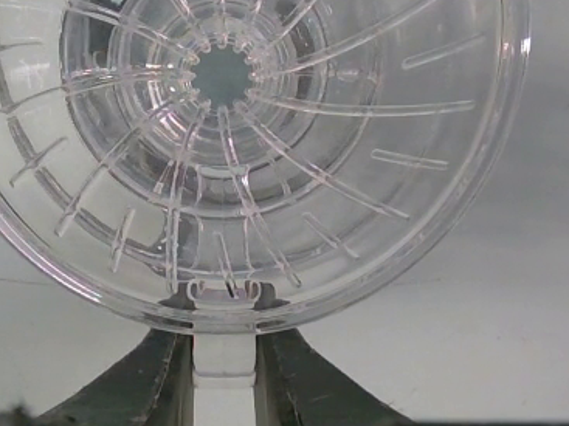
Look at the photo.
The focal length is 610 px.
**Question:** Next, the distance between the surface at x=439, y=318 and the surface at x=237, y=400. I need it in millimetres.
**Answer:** 108 mm

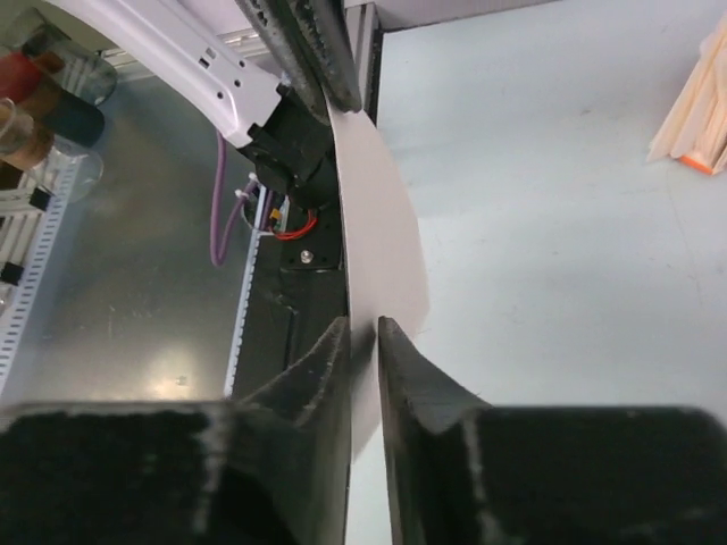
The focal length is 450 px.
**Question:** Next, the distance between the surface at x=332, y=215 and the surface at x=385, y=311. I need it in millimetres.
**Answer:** 367 mm

